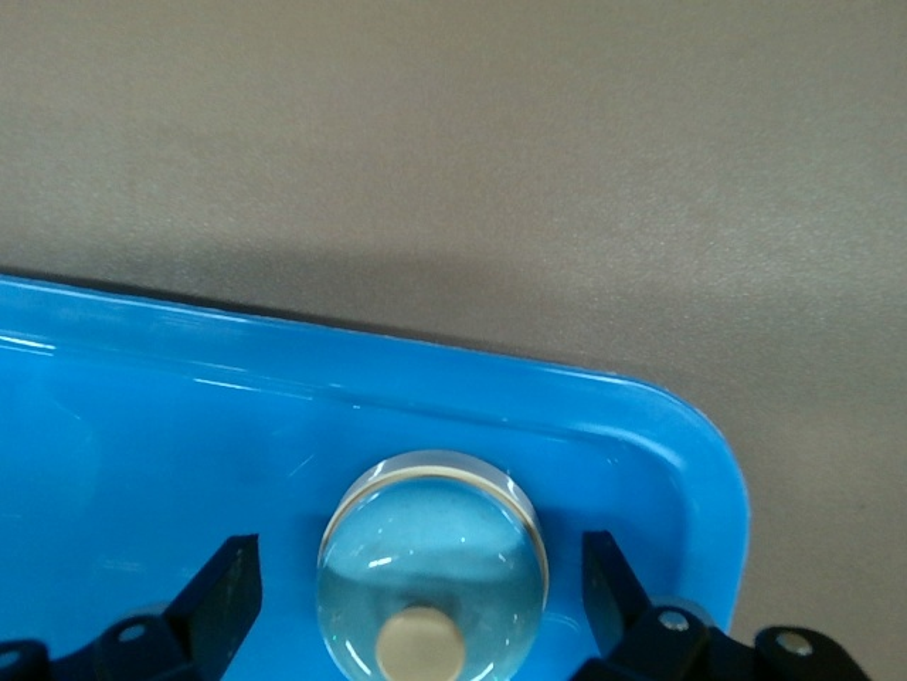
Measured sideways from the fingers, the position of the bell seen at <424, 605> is 0.3 centimetres right.
